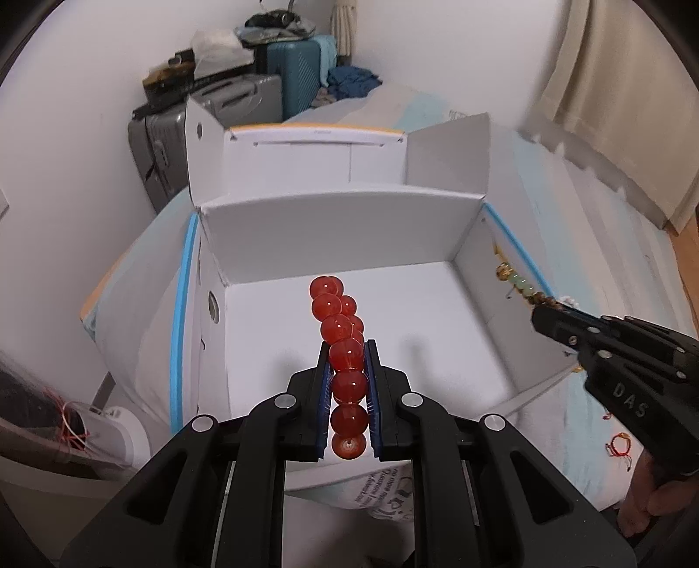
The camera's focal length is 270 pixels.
The spot at (216, 281) is at a depth of 11.1 inches.
The depth of the spot at (353, 382) is 3.8 inches.
In this photo, of the spot at (209, 150) and the spot at (270, 99), the one closer to the camera is the spot at (209, 150).
Comparing the spot at (514, 418) and the spot at (209, 79), the more distant object is the spot at (209, 79).
The distance separating the spot at (201, 227) and the spot at (209, 79) is roughly 24.8 inches.
